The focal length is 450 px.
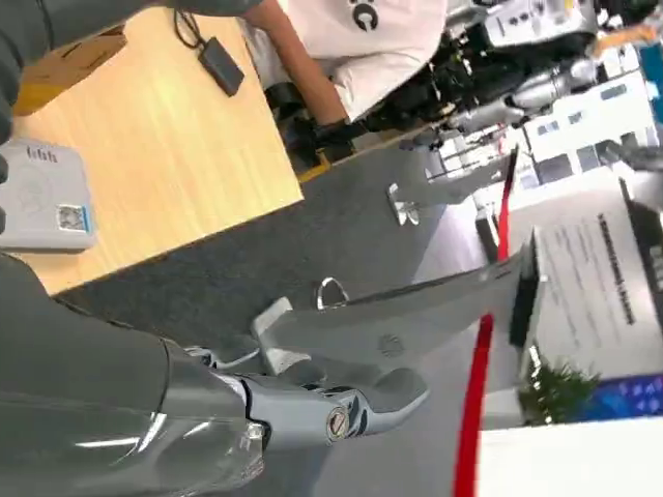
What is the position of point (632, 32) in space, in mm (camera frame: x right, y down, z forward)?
(1132, -815, 1741)

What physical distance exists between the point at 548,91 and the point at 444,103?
0.412 meters

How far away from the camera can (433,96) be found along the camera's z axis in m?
1.998

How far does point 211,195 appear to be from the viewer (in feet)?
1.767

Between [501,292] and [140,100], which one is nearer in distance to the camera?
[140,100]

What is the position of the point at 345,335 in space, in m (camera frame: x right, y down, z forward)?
(0.046, 0.306, 1.568)

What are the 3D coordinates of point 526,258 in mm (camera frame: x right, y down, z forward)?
(576, 29, 1355)

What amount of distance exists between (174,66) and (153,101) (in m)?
0.079

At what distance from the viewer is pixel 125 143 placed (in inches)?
17.49

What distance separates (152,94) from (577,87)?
1.757 m

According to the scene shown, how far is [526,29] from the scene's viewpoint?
179.0 centimetres

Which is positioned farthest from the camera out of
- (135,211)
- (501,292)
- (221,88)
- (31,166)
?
(501,292)

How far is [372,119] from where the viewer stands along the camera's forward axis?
2.113 meters

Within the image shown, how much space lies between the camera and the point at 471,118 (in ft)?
6.263

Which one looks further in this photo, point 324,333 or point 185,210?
point 324,333

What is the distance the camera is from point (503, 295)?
4.346ft

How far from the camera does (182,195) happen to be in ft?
1.624

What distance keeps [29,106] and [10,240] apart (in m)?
0.133

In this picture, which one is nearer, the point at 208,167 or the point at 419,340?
the point at 208,167

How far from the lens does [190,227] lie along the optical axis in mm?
492

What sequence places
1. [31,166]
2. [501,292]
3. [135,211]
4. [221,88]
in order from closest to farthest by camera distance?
[31,166]
[135,211]
[221,88]
[501,292]

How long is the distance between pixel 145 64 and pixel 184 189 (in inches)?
6.05

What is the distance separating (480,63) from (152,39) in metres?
1.728
